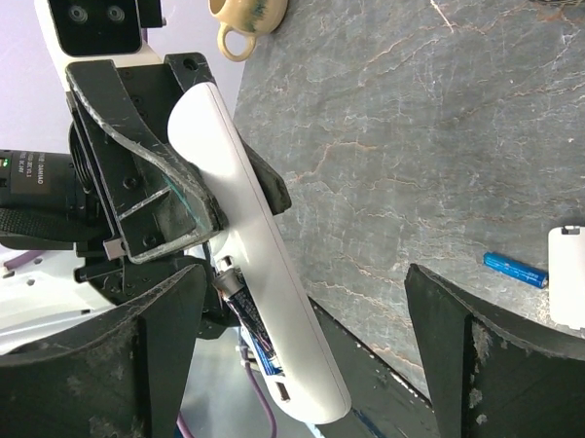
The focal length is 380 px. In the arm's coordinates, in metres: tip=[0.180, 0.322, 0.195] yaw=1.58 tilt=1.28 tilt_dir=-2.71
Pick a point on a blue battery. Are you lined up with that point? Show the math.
Blue battery: pixel (496, 261)
Where the gripper would land if lowered vertically: (304, 273)
Offset right in the picture ≈ -0.012 m (as if seen from straight overhead; perspective puts the point's pixel right of the landing spot)
Offset up in the picture ≈ 0.013 m
Picture right, in the arm's axes = (cos(yaw), sin(yaw)) = (cos(1.58), sin(1.58)) = (-0.009, 1.000)
Picture up, in the arm's axes = (-sin(yaw), cos(yaw)) = (-1.000, -0.009)
Move = offset right · picture right + offset up · picture up = -0.012 · (-0.009, 1.000) + 0.013 · (-1.000, -0.009) = (-0.013, -0.012) m
Goal = tip + move = (0.180, 0.322) + (-0.013, -0.012) = (0.167, 0.310) m
Length of the move = √((-0.013)² + (-0.012)²) = 0.018 m
Lined up (within 0.02 m)? 0.018 < 0.02, so yes
